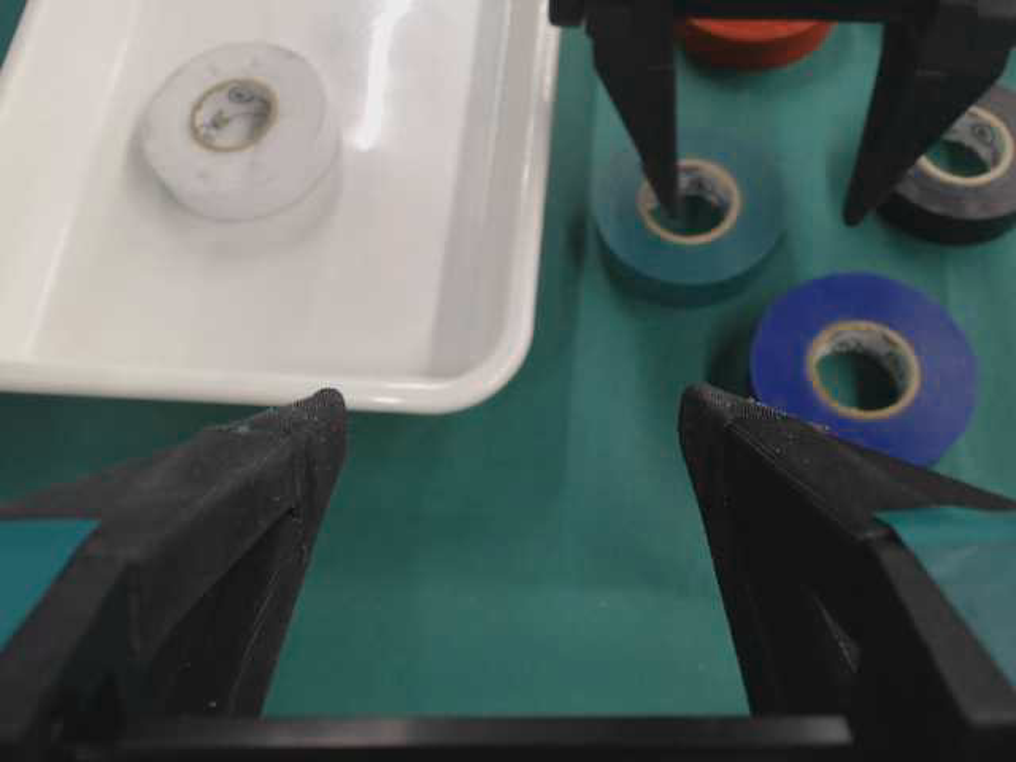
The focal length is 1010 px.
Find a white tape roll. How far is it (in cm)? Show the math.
Pixel: (242, 126)
Endpoints: (158, 174), (324, 91)
Span in the image = sqrt((324 - 158)^2 + (174 - 91)^2) = 186 px
Real span ≈ 7.3 cm
Distance = focal length * real span / span in the image = 1010 * 7.3 / 186 = 39.6 cm
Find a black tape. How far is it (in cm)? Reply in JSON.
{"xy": [940, 210], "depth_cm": 36.1}
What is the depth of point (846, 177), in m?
0.392
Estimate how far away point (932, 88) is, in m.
0.266
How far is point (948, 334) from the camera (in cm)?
34.1
